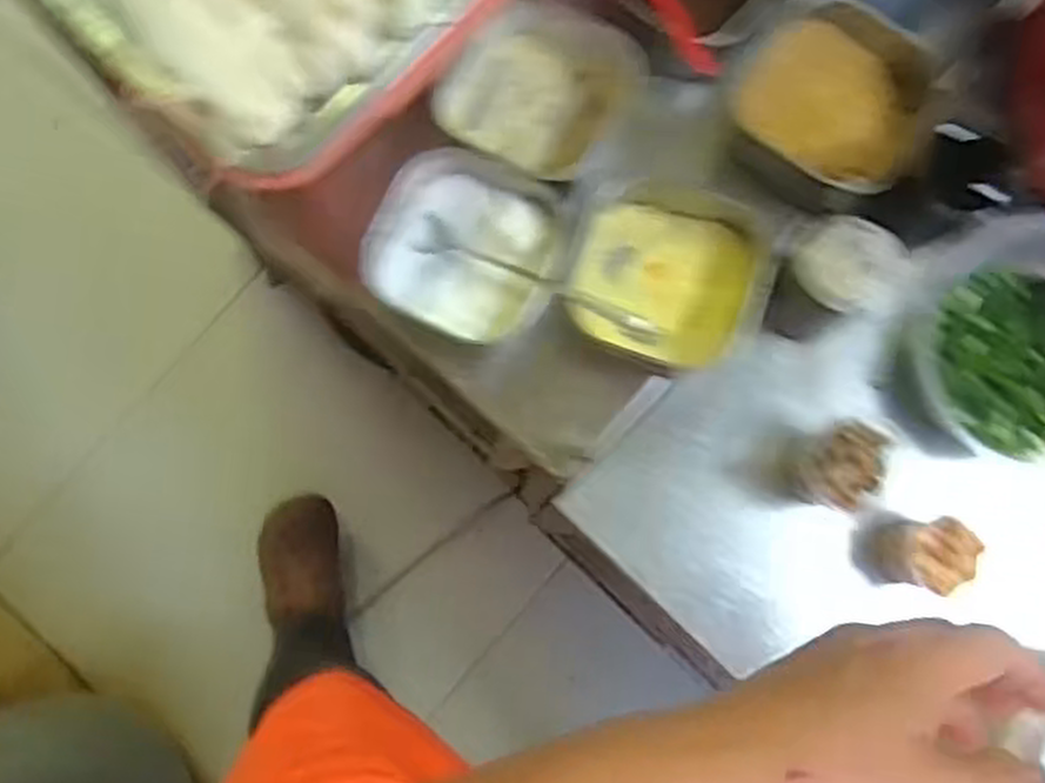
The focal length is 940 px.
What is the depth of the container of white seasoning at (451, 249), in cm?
56.3
